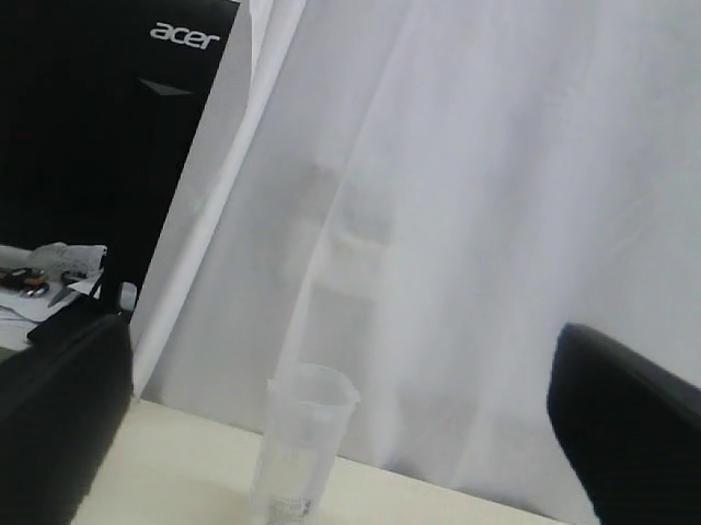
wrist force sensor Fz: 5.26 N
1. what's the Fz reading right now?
Fz is reading 5.26 N.
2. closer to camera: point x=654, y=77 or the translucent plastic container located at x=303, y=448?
the translucent plastic container located at x=303, y=448
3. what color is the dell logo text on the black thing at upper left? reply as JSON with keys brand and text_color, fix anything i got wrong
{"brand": "acer", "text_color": "white"}
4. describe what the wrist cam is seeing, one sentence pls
A clear plastic cup stands on a pale tabletop in front of a white curtain, with a black Acer-branded device and some clutter on the left and dark gripper fingers at both sides.
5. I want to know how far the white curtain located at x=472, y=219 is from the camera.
63.1 centimetres
